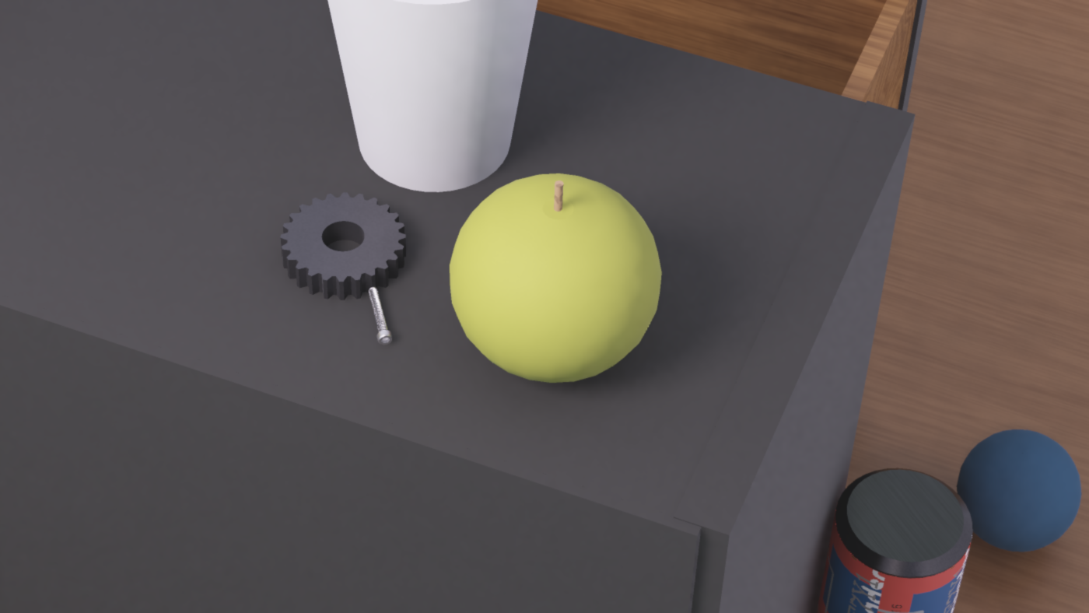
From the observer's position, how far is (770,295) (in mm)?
757

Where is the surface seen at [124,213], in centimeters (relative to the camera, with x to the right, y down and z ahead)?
(-13.6, -3.0, 77.4)

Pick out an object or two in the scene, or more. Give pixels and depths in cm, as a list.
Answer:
- bolt (379, 317): 74.1 cm
- gear (348, 265): 74.9 cm

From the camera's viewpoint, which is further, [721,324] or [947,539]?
[947,539]

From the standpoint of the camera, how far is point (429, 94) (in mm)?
745

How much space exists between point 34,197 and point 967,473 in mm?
465

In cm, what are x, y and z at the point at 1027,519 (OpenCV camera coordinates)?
(21.1, 9.3, 104.4)

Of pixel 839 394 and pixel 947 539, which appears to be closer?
pixel 839 394

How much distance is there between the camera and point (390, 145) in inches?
30.33

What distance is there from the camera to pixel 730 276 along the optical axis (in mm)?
762

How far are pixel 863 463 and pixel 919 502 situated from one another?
186 millimetres

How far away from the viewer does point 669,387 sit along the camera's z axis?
72.9cm

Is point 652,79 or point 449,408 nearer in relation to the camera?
point 449,408

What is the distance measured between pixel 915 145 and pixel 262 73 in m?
0.527

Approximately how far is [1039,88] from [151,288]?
26.69 inches

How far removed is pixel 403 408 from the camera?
721mm

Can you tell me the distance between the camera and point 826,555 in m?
0.972

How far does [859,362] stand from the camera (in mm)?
876
